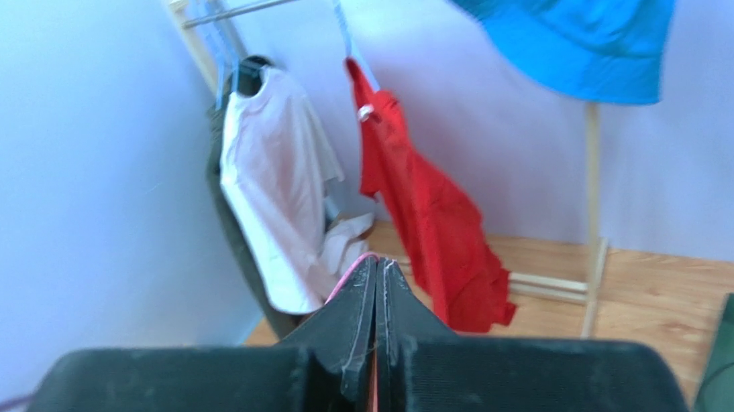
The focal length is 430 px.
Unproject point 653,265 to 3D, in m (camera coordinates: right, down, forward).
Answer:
(0.491, 0.102, 0.724)

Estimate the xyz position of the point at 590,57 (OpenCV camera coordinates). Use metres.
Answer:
(0.221, -0.147, 0.424)

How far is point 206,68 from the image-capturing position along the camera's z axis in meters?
0.733

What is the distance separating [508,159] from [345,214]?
0.469m

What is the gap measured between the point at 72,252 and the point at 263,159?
0.340m

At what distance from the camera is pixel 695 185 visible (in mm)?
631

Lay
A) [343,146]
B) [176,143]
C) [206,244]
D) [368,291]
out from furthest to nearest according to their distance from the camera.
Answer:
[343,146] > [206,244] > [176,143] > [368,291]

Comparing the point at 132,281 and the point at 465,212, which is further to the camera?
the point at 132,281

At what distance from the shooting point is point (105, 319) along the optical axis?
729 mm

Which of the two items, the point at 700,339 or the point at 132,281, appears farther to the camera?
the point at 132,281

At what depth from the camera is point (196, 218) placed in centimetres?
85.6

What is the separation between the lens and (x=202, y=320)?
882 millimetres

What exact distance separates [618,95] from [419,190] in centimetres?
22.3

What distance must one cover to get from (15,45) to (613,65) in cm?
75.3

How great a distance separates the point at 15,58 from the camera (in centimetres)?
60.5

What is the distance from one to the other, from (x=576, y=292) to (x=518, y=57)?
0.434 metres

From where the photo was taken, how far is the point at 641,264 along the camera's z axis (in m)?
0.734

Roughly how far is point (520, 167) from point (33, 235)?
2.569ft

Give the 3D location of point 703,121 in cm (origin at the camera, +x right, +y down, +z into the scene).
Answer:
(45.2, -11.4, 57.0)

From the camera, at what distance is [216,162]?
575 millimetres

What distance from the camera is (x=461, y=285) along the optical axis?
1.710 feet

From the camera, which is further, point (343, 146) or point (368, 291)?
point (343, 146)

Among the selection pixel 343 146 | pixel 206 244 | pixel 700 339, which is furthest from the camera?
pixel 343 146
